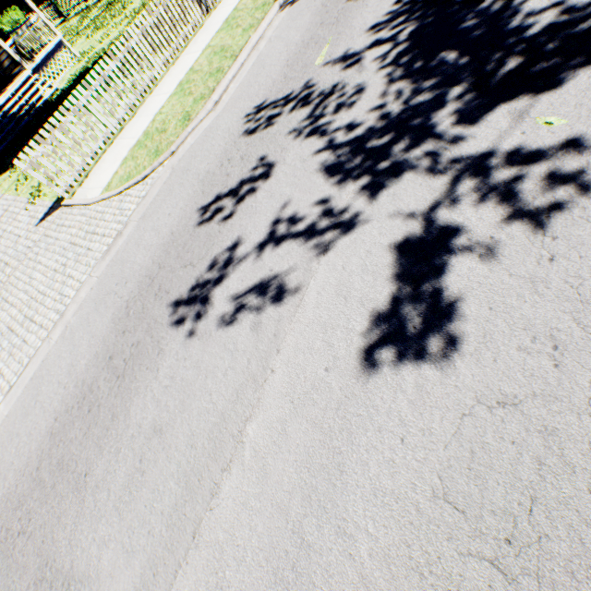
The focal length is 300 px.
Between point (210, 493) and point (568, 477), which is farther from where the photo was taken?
point (210, 493)

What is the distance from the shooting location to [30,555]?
360 centimetres

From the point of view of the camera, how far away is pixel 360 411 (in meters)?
2.82

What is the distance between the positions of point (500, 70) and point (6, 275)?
10972 mm

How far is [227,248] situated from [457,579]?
428cm

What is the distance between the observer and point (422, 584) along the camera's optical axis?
215 centimetres

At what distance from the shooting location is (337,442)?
2.78m

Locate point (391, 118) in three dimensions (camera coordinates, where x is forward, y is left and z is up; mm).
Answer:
(4359, -1410, 2609)

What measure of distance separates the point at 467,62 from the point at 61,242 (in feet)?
28.4

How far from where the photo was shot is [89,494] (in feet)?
11.9

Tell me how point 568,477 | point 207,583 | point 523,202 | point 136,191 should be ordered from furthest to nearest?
point 136,191, point 523,202, point 207,583, point 568,477

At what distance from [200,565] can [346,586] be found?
1411 millimetres

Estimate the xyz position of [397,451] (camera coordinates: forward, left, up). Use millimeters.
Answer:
(2564, -886, -1350)

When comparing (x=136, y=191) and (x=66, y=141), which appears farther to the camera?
(x=66, y=141)

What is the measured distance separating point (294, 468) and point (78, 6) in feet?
126

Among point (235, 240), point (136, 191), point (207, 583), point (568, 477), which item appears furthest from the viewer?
point (136, 191)

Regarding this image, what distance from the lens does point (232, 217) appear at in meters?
4.85

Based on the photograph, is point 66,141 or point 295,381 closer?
point 295,381

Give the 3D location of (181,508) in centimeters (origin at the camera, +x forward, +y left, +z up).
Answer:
(311, 120, -224)

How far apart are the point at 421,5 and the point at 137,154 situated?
21.9ft

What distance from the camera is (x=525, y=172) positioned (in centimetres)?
319

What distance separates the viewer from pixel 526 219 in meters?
2.97

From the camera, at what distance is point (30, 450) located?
4.39 metres
